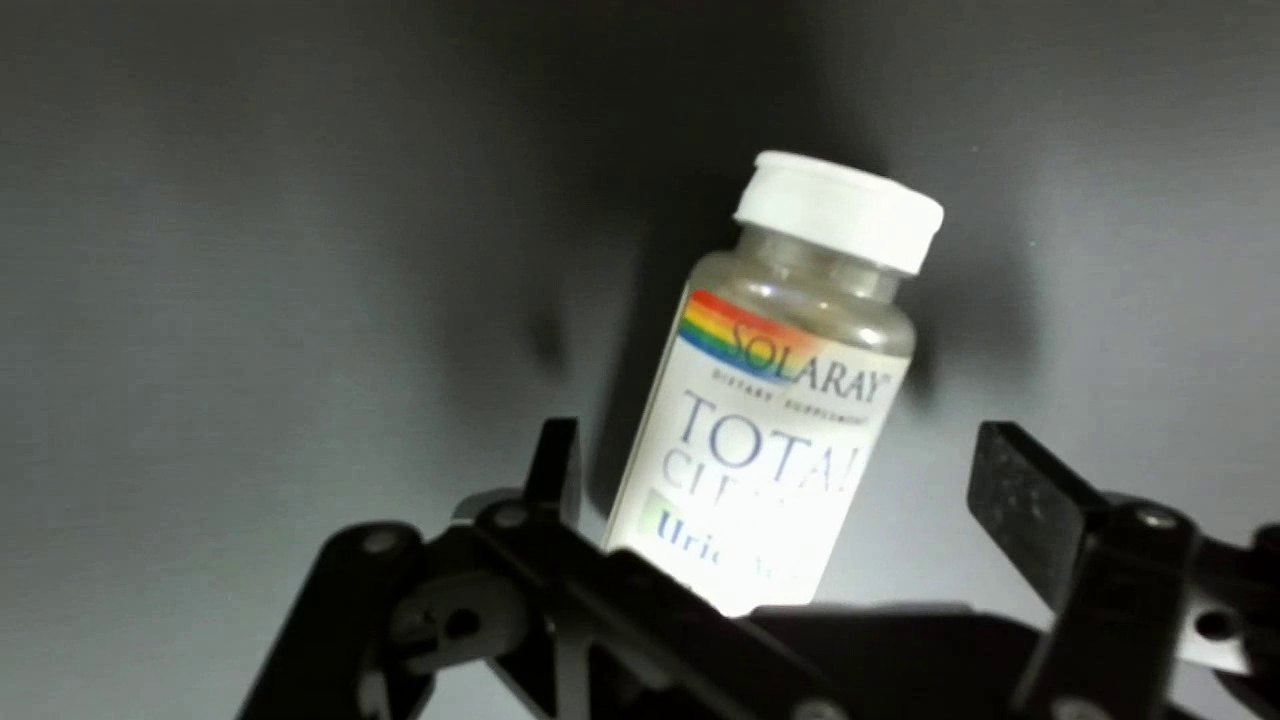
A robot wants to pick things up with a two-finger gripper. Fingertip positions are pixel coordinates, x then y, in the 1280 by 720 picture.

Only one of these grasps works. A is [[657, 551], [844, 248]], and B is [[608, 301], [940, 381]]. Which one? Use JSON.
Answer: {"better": "B", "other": "finger_hits_object"}

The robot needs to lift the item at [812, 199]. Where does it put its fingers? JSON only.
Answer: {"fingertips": [[620, 325], [903, 411]]}

